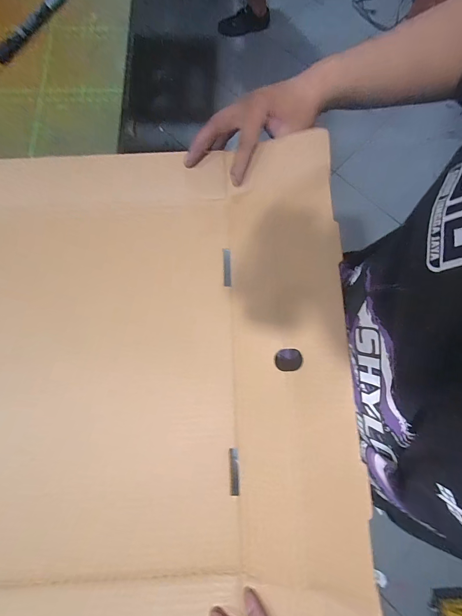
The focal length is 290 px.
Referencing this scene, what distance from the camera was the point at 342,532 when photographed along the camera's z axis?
22.3 centimetres

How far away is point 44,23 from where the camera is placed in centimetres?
39.8

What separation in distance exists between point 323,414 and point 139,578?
8.46 inches

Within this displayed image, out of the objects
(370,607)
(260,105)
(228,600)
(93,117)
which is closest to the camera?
(370,607)

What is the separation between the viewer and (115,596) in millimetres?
249

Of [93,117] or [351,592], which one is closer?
[351,592]

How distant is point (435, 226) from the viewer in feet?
0.571

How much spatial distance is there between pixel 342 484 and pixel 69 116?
1.616 feet

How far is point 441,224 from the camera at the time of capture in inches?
6.71

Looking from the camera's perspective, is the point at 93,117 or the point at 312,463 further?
the point at 93,117

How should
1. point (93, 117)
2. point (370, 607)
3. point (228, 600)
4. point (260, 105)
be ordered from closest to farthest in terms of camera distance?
1. point (370, 607)
2. point (228, 600)
3. point (260, 105)
4. point (93, 117)

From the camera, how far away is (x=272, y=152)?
0.296 metres

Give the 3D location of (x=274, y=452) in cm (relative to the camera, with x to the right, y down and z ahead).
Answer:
(3.9, 12.8, 25.8)

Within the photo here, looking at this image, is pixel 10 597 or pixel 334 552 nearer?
pixel 334 552

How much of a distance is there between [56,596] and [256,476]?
0.192 metres

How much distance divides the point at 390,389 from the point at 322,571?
0.157 metres

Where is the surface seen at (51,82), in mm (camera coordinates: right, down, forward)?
(-223, -281, 379)

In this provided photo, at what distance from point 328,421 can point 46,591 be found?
10.91 inches

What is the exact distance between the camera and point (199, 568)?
0.256m

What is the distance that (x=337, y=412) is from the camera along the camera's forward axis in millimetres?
237

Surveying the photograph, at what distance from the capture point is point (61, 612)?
0.243 m

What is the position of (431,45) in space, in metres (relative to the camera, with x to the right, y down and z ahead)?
(0.182, -0.236, 0.260)
